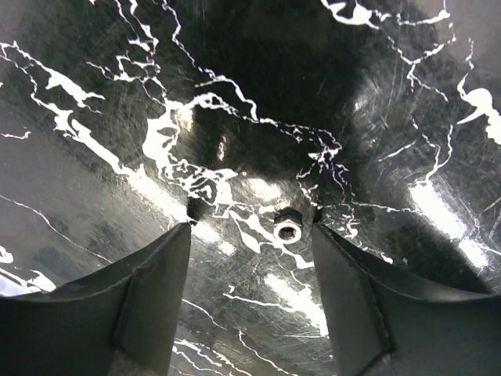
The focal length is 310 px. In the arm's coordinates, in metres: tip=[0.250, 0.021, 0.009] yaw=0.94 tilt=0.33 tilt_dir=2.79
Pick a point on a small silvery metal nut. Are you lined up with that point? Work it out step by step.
Small silvery metal nut: pixel (287, 227)
Going straight down, the gripper lands at: (250, 226)
Gap right in the image ≈ 0.018 m
Gap up in the image ≈ 0.001 m
Image right, in the arm's axes = (cos(yaw), sin(yaw)) = (cos(0.94), sin(0.94)) = (0.590, 0.808)
Image up, in the arm's axes = (-sin(yaw), cos(yaw)) = (-0.808, 0.590)
Move = gap right × image right + gap up × image up = 0.018 × (0.590, 0.808) + 0.001 × (-0.808, 0.590) = (0.010, 0.015) m
Target = tip + move = (0.250, 0.021) + (0.010, 0.015) = (0.260, 0.036) m
Length of the move = √(0.010² + 0.015²) = 0.018 m
Lined up (within 0.02 m)? 0.018 < 0.02, so yes
